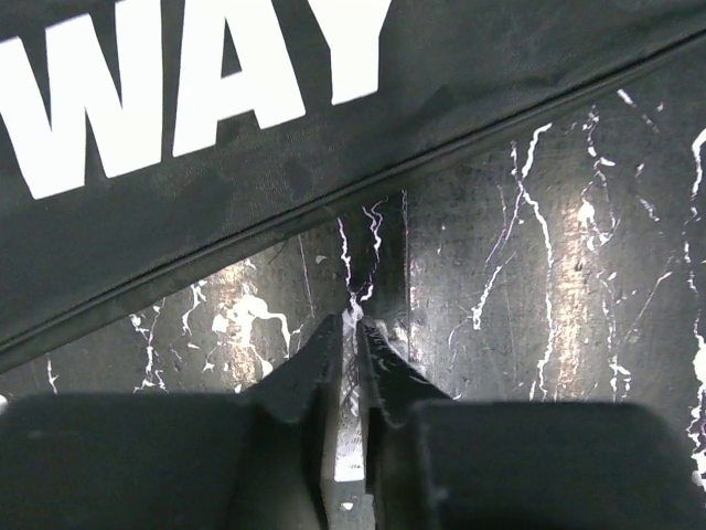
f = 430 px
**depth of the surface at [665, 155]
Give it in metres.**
Approx. 0.155 metres.

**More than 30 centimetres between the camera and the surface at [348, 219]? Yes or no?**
No.

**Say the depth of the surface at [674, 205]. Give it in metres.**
Approx. 0.160 metres.

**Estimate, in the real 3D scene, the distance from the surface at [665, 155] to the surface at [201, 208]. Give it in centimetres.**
Approx. 17.0 centimetres.

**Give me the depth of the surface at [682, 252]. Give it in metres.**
Approx. 0.165 metres.

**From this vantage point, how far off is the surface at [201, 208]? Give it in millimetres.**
Approx. 155 millimetres.

